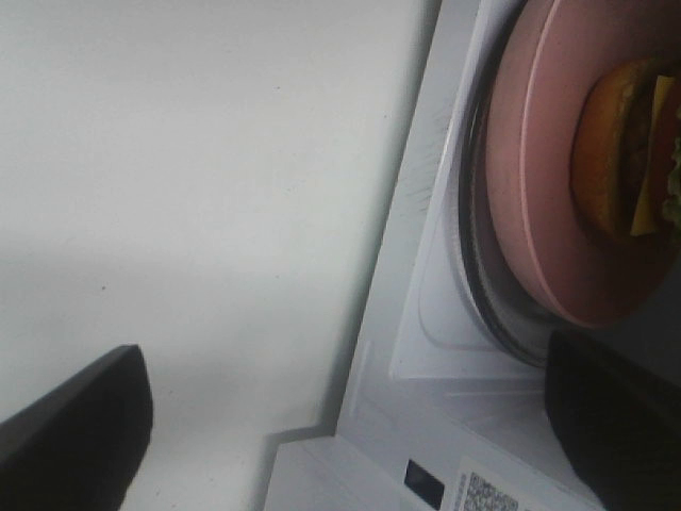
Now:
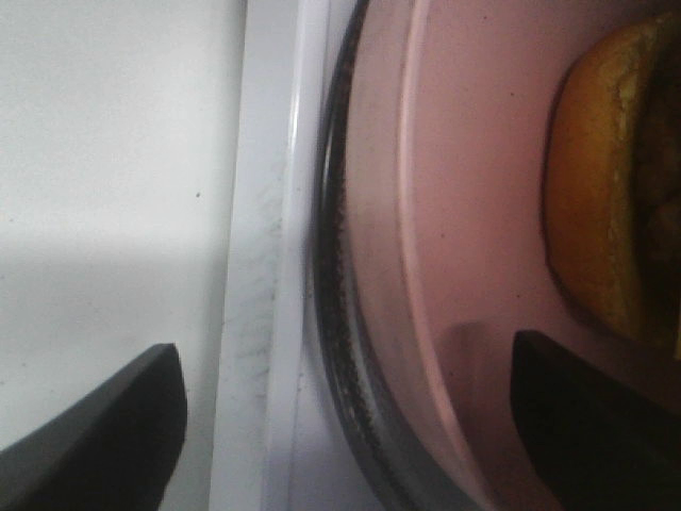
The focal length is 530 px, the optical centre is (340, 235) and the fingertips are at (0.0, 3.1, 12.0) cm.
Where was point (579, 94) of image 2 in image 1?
[601, 91]
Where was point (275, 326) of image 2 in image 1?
[437, 175]
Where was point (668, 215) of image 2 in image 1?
[638, 156]
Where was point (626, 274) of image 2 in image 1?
[611, 189]
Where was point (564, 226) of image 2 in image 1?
[582, 160]
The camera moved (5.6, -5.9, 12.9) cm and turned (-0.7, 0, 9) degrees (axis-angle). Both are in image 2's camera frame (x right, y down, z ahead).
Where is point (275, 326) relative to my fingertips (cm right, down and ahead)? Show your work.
Match in image 1: (437, 175)
Lens distortion: small
Corrected for the turn = (437, 175) rotated by (0.7, 0, -9) degrees = (426, 154)
Parallax in y = 154 - 326 = -172 px
Pixels from centre = 154 - 235 = -81 px
Depth = (focal length · move down - pixels from centre · move ahead) / parallax = (530 · (-5.9) - (-81) · 12.9) / (-172) = (-3127 - (-1044.9)) / (-172) = -2082.1 / (-172) = 12.1 cm
Right of the camera = (x - centre x) · depth / focal length = (275 - 340) · 12.1 / 530 = -1.5 cm
Down from the camera = (y - centre y) · depth / focal length = (326 - 235) · 12.1 / 530 = 2.1 cm
Offset = (right, down, depth) - fingertips = (-1.5, 2.1, 12.1) - (0.0, 3.1, 12.0) = (-1.5, -1.0, 0.1) cm
Between the fingers? maybe
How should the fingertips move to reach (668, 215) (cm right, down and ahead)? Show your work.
Match in image 1: (638, 156)
Lens distortion: small
Corrected for the turn = (638, 156) rotated by (0.7, 0, -9) degrees = (622, 104)
Parallax in y = 104 - 215 = -111 px
Pixels from centre = 104 - 235 = -131 px
Depth = (focal length · move down - pixels from centre · move ahead) / parallax = (530 · (-5.9) - (-131) · 12.9) / (-111) = (-3127 - (-1689.9)) / (-111) = -1437.1 / (-111) = 12.9 cm
Right of the camera = (x - centre x) · depth / focal length = (668 - 340) · 12.9 / 530 = 8.0 cm
Down from the camera = (y - centre y) · depth / focal length = (215 - 235) · 12.9 / 530 = -0.5 cm
Offset = (right, down, depth) - fingertips = (8.0, -0.5, 12.9) - (0.0, 3.1, 12.0) = (8.0, -3.6, 0.9) cm
Between the fingers? no
